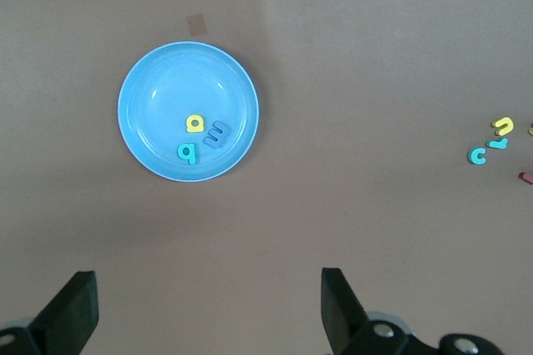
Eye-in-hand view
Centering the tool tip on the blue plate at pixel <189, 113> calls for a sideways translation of 56 millimeters to the left.
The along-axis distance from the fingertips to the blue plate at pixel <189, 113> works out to 393 millimeters.
